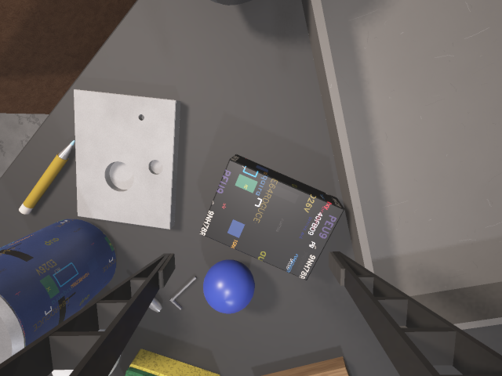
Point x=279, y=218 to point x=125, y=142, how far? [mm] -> 137
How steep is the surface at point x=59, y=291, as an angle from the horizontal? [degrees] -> 90
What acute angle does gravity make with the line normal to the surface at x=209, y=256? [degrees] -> 0
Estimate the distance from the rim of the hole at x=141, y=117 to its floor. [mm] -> 6
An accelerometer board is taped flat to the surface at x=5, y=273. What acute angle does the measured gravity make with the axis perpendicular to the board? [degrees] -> 90
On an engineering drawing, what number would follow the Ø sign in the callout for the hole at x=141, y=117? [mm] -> 5
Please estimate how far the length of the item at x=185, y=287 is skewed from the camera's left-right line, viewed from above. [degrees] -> 46
